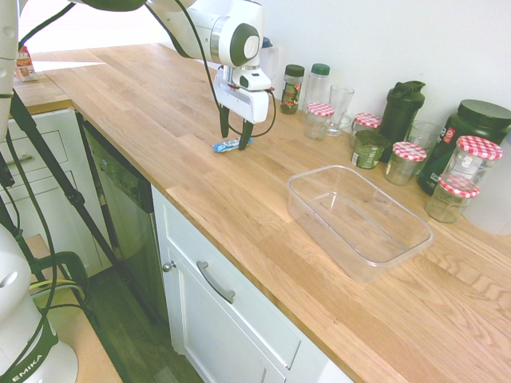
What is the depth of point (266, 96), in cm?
74.7
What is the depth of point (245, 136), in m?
0.823
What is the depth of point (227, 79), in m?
0.756
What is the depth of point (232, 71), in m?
0.737
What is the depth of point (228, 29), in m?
0.614
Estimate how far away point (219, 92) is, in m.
0.845
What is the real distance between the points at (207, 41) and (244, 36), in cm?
7.7
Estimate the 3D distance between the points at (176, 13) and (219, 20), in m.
0.085
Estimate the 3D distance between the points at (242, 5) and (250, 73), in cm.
13.9
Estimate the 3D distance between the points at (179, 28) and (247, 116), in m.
0.243
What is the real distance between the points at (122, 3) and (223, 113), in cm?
57.9
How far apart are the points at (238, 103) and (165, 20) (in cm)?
26.1
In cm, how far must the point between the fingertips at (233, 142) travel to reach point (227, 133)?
4.1
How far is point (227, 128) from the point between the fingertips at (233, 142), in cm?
4.6
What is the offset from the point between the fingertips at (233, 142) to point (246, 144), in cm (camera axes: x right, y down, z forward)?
3.7, 1.0, -3.8
